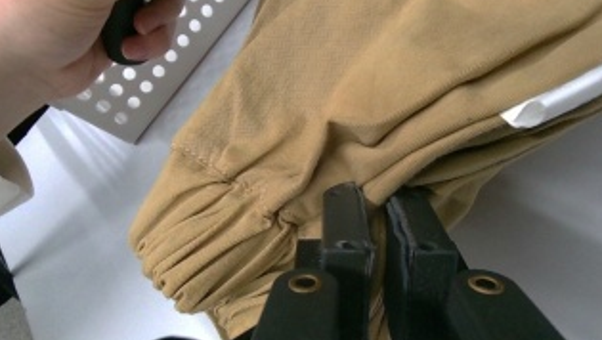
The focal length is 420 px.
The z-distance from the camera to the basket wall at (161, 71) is 32.5 cm.
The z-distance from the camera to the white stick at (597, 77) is 8.2 cm.
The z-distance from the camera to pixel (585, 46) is 8.5 cm.
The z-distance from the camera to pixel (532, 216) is 16.0 cm.
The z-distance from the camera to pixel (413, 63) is 10.4 cm.
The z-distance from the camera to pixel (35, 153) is 41.8 cm.
